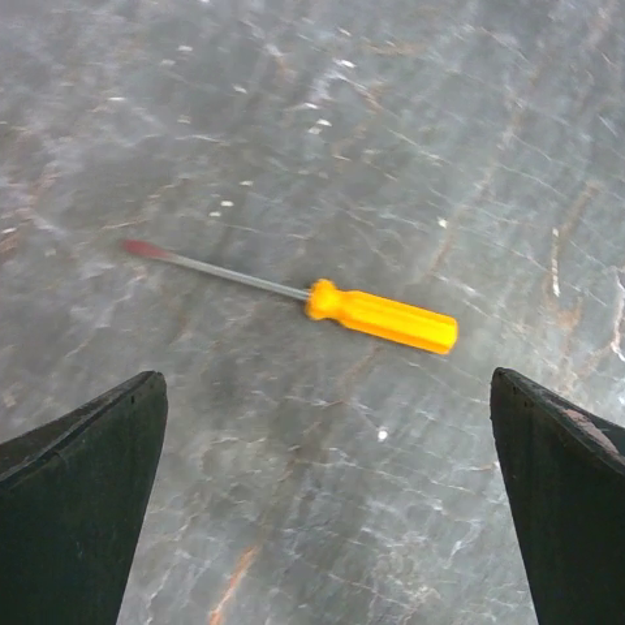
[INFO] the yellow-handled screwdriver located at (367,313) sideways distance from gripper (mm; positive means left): -18
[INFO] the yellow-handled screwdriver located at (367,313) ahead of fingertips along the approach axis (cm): 8.1
